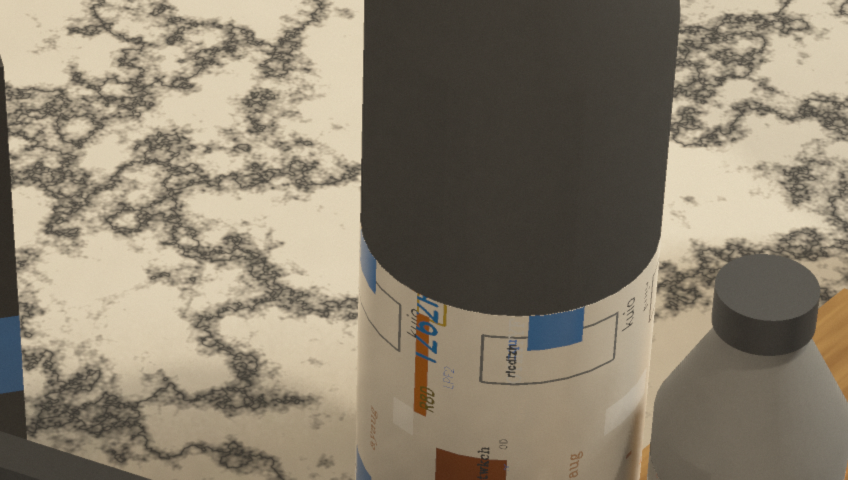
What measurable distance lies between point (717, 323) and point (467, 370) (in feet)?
0.238

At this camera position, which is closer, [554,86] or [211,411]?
[554,86]

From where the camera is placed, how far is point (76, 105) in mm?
1297

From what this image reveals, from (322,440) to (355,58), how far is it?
0.728 ft

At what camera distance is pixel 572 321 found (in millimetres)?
968

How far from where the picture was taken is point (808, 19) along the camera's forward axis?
4.444ft

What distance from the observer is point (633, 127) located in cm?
93.7

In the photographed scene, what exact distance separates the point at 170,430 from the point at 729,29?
12.56 inches

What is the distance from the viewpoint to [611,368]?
99.0 centimetres

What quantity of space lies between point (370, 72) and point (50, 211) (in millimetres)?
323

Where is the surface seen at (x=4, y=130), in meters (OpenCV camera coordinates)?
(-0.128, -0.034, 1.045)

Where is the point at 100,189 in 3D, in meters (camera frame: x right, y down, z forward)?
(-0.119, -0.019, 1.257)

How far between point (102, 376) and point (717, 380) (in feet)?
0.911

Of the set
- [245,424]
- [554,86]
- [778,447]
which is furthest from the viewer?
[245,424]

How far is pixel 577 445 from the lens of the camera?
39.40 inches

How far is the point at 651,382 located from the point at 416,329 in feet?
0.718

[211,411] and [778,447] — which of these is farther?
[211,411]

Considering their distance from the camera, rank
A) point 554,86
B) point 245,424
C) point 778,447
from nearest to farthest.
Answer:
point 554,86 → point 778,447 → point 245,424

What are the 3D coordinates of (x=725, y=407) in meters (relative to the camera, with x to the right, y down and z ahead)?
(0.086, 0.048, 0.976)

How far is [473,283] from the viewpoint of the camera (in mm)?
958

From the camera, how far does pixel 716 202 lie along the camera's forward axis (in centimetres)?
126.0

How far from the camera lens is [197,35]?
4.380 ft
